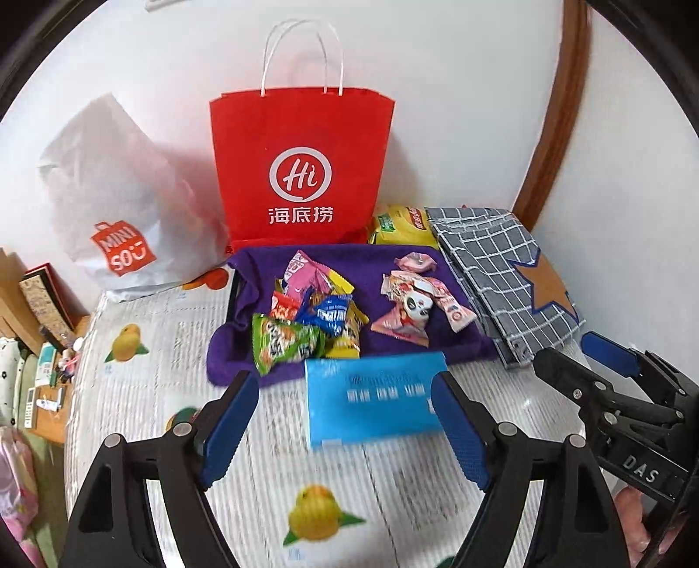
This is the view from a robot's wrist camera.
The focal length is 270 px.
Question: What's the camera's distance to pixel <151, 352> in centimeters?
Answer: about 30.0 centimetres

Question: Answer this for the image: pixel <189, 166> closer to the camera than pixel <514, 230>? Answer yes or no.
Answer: yes

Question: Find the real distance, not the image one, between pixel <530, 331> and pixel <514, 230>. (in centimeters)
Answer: about 24.3 centimetres

